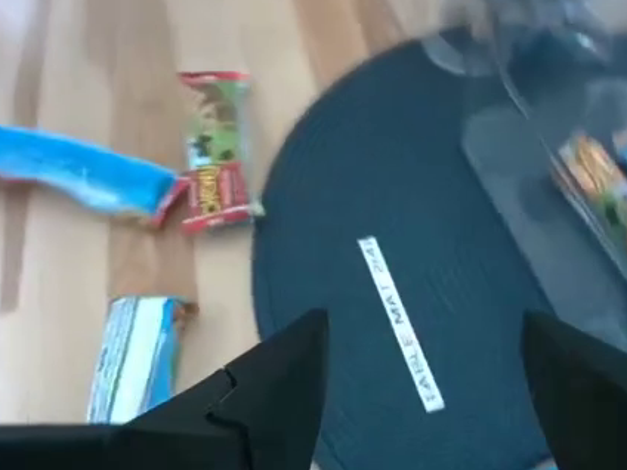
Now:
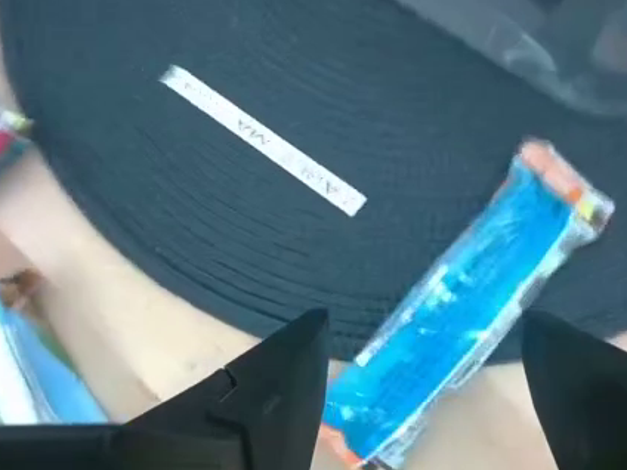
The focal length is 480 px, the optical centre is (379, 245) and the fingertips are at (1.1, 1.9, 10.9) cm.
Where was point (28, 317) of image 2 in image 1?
[177, 335]
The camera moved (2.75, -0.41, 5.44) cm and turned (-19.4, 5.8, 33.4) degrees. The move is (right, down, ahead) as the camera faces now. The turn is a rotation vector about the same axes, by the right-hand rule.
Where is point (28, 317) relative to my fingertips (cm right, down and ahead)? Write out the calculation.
In image 1: (177, 335)
Lens distortion: small
Corrected for the turn = (177, 335) rotated by (19.4, -5.8, -33.4) degrees = (168, 291)
Shift in x = 168 - 28 = 140 px
Pixels from centre = 168 - 379 = -211 px
Depth = (focal length · move right - pixels from centre · move ahead) / shift = (480 · 2.75 - (-211) · 5.44) / 140 = (1320 - (-1147.84)) / 140 = 2467.84 / 140 = 17.6 cm
Right of the camera = (x - centre x) · depth / focal length = (28 - 379) · 17.6 / 480 = -12.9 cm
Down from the camera = (y - centre y) · depth / focal length = (317 - 245) · 17.6 / 480 = 2.6 cm
Offset = (right, down, depth) - fingertips = (-12.9, 2.6, 17.6) - (1.1, 1.9, 10.9) = (-14.0, 0.7, 6.7) cm
If I closed now, would that point be between the fingertips? no
